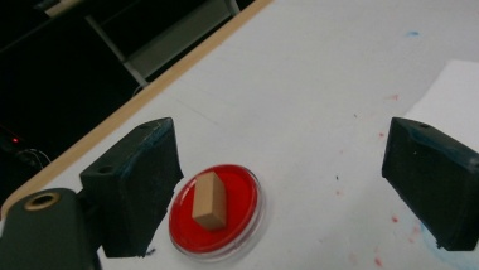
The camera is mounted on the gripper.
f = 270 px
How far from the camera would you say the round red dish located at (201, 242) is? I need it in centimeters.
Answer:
About 19.6 centimeters from the camera.
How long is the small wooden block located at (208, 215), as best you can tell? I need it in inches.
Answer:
I make the small wooden block located at (208, 215) about 1.6 inches.
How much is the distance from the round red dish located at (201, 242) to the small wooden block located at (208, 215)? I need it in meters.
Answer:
My estimate is 0.029 meters.
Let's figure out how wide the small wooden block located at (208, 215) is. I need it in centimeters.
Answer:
2.3 centimeters
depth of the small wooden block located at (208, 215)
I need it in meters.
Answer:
Its depth is about 0.181 meters.
